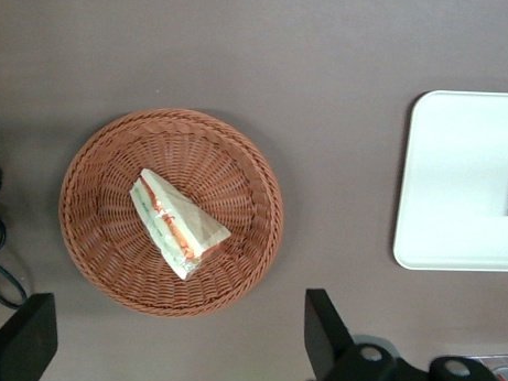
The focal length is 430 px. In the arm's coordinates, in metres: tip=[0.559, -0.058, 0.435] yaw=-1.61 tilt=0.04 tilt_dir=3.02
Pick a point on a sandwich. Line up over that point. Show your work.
Sandwich: pixel (177, 225)
Going straight down, the gripper lands at: (225, 135)
Offset right in the image ~ -0.059 m
Offset up in the image ~ -0.101 m
Image right, in the arm's axes = (cos(yaw), sin(yaw)) = (cos(-1.61), sin(-1.61)) = (-0.039, -0.999)
Image up, in the arm's axes = (-sin(yaw), cos(yaw)) = (0.999, -0.039)
Move = offset right * image right + offset up * image up = -0.059 * (-0.039, -0.999) + (-0.101) * (0.999, -0.039) = (-0.099, 0.063) m
Target = tip + move = (0.559, -0.058) + (-0.099, 0.063) = (0.460, 0.005) m
Distance to move = sqrt((-0.099)**2 + 0.063**2) = 0.117 m
Lined up to begin with (within 0.02 m)? 0.117 >= 0.02, so no
